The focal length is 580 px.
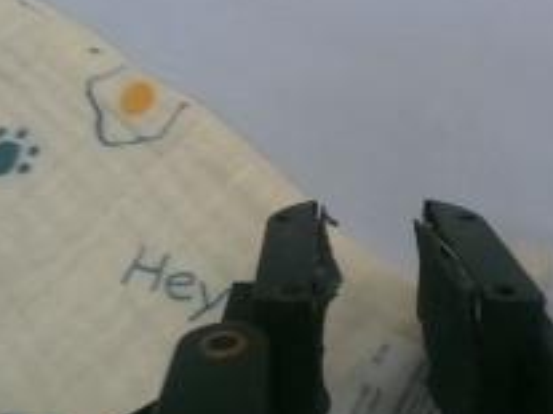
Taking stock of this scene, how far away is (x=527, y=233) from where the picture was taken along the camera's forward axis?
127 mm

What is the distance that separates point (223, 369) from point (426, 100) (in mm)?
104

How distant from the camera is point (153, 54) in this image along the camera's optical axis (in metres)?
0.170

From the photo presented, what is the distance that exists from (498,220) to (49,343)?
10.5 centimetres

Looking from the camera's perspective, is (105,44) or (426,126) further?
(105,44)

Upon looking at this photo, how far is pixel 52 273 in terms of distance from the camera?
141 mm

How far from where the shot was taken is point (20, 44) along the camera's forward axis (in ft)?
0.591

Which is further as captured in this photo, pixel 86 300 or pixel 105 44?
pixel 105 44

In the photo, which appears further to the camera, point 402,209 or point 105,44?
point 105,44

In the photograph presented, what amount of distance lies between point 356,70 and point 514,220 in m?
0.058

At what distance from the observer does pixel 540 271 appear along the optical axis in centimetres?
12.2

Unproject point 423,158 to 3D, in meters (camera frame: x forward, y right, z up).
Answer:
(0.140, 0.036, 0.012)

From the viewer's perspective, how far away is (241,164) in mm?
148

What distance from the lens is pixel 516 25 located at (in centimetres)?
15.5

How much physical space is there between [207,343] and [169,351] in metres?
0.060

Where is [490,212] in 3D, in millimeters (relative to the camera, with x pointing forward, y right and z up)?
(131, 49, -1)

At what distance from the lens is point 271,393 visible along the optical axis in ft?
0.210

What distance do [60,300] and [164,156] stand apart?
43mm

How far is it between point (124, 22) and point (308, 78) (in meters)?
0.062

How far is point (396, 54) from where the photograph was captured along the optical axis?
157 mm

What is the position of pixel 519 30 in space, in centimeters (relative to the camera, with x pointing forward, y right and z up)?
(15.4, 6.7, 4.8)
